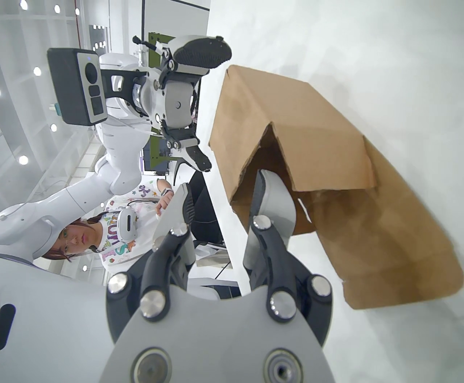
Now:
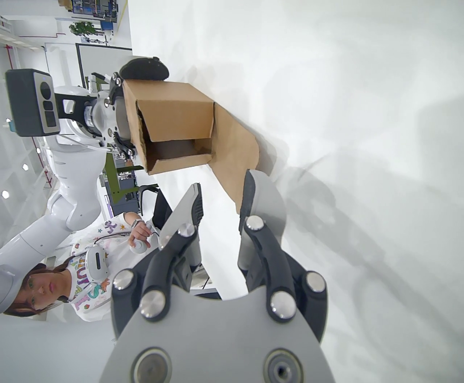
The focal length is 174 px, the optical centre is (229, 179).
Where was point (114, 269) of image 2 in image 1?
[140, 234]
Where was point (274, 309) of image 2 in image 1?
on the gripper
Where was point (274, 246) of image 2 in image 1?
on the gripper
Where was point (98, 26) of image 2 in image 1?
out of view
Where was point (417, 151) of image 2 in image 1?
out of view
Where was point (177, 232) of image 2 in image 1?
on the gripper
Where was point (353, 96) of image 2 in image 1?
out of view
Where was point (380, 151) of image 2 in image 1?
out of view
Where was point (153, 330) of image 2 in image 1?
on the gripper
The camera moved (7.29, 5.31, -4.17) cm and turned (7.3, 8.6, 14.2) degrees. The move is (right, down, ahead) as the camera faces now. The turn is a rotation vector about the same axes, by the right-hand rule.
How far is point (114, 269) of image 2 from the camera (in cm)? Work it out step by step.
Match in image 1: (140, 234)
Lens distortion: too large to triangulate
Depth ≈ 69.5 cm
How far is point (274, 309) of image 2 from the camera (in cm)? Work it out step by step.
Match in image 1: it moves with the camera, so can't triangulate
Depth ≈ 5.5 cm
